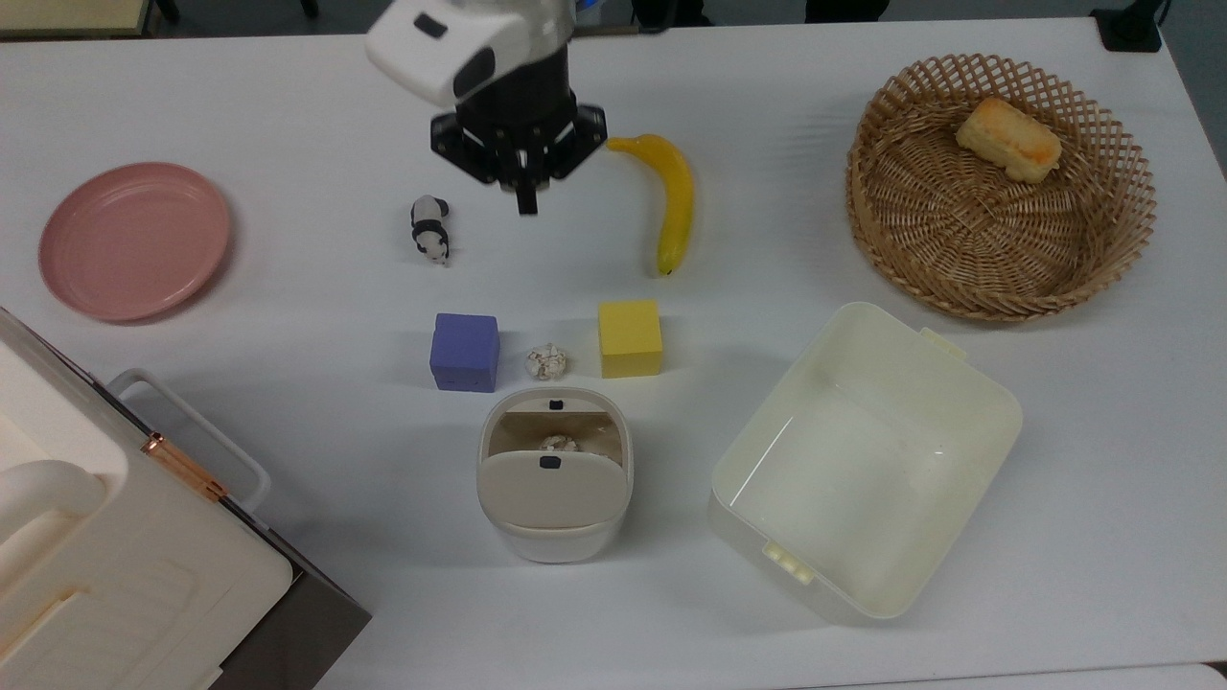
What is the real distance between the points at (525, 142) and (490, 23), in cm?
14.2
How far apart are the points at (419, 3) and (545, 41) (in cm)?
7.4
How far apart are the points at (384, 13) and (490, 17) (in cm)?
6.4
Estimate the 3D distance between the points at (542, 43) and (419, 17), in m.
0.071
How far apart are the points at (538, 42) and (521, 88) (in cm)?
4.0
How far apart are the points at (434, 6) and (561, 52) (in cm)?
8.6
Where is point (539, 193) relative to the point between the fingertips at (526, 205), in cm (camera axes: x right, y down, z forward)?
1.2, -0.6, -2.2
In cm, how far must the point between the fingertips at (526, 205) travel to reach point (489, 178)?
5.8
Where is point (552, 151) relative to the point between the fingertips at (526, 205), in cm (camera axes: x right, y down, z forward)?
2.4, -3.3, -4.3
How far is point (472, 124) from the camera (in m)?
0.587
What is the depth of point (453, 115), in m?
0.594
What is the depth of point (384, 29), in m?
0.480
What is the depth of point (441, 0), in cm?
47.7
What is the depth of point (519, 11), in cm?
47.3
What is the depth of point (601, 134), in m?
0.606
